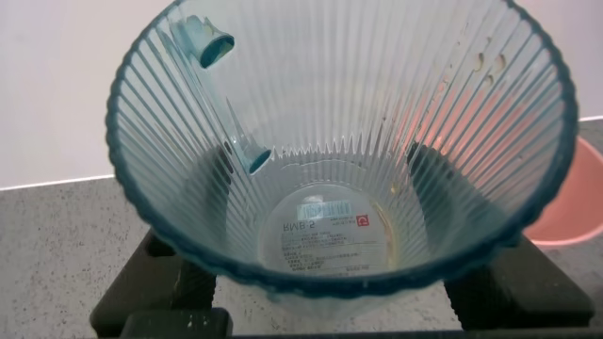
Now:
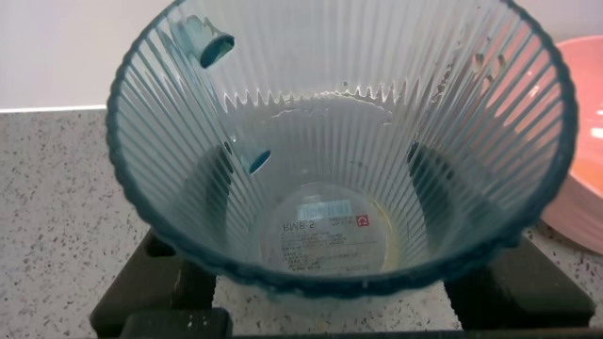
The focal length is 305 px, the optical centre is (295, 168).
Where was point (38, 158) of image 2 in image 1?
[124, 211]
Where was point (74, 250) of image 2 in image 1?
hidden
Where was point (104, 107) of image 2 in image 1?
hidden
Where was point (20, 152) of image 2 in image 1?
[110, 207]
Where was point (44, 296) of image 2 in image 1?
hidden
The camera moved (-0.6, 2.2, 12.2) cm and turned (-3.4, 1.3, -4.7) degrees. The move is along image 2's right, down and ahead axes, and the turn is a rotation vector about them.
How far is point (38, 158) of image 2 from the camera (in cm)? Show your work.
Same point in image 1: (124, 211)
Lens distortion: small
Corrected for the turn = (124, 211) rotated by (3.4, -1.3, 4.7) degrees = (113, 179)
Disparity in x = 113 − 38 = 75 px
Pixels from centre = 113 − 295 = -182 px
Depth = (focal length × move right − pixels from centre × move ahead) / disparity = (305 × (-0.6) − (-182) × 12.2) / 75 = (-183 − (-2220.4)) / 75 = 2037.4 / 75 = 27.2 cm
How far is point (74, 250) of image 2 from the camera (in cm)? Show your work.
Same point in image 1: hidden, so can't triangulate
Depth by eye ≈ 21.3 cm
